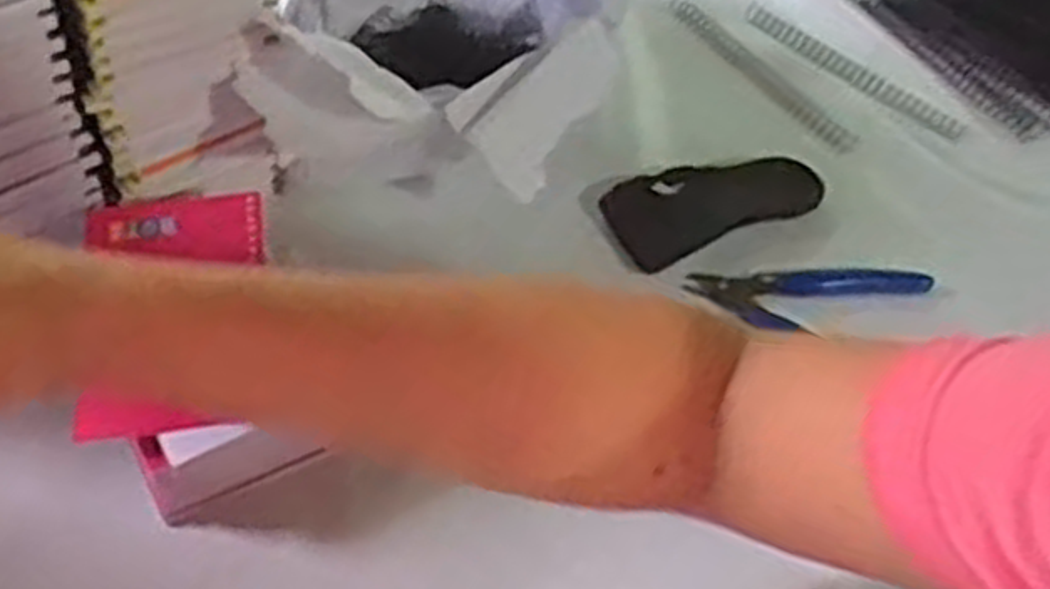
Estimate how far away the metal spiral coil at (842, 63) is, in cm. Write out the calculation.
Edges: (744, 10), (961, 136)
Real span ≈ 15.8 cm
Span in the image = √((961 − 744)² + (136 − 10)²) = 251 px
Focal length ≈ 1220 px
Distance = focal length × real span ÷ span in the image = 1220 × 15.8 ÷ 251 = 76.8 cm
